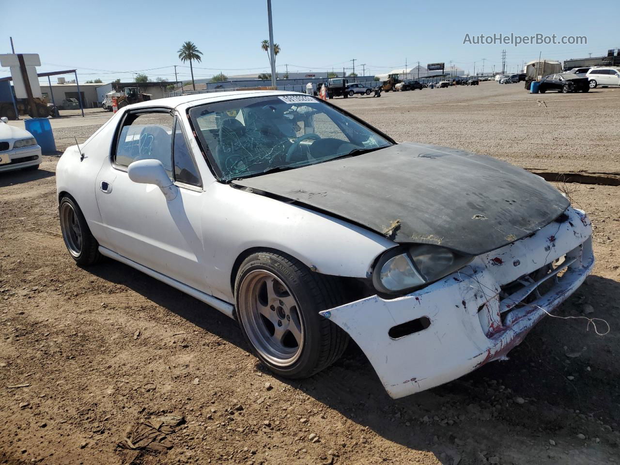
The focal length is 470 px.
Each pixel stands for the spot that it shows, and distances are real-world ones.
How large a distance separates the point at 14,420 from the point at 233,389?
1.15m

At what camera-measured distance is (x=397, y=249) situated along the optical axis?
2164 millimetres

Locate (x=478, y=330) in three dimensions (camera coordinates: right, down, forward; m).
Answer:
(0.74, 0.43, 2.06)

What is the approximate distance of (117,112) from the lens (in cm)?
406

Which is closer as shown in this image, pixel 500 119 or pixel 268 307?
pixel 268 307

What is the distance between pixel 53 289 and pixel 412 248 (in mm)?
3351

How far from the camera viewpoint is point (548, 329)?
9.51 ft

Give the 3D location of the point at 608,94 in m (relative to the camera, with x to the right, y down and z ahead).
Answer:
(16.15, -7.46, 25.52)

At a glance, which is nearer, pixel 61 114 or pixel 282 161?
pixel 282 161

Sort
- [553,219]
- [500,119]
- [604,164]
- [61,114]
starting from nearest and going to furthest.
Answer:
[553,219] < [604,164] < [500,119] < [61,114]

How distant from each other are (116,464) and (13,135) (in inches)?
391

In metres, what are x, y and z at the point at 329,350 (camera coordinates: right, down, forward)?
(0.10, 0.59, 2.36)

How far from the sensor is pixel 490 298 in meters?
2.14

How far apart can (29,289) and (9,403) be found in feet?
5.75

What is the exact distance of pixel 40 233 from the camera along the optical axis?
5730mm

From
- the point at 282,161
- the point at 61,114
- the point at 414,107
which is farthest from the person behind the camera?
the point at 61,114

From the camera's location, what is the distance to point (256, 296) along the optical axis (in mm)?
2689

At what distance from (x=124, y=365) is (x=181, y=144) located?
1466mm

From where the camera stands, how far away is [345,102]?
1465 inches

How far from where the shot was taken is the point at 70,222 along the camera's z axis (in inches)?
179

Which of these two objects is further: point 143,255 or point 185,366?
point 143,255

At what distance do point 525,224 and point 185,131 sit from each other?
85.0 inches

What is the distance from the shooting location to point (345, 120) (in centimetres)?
390
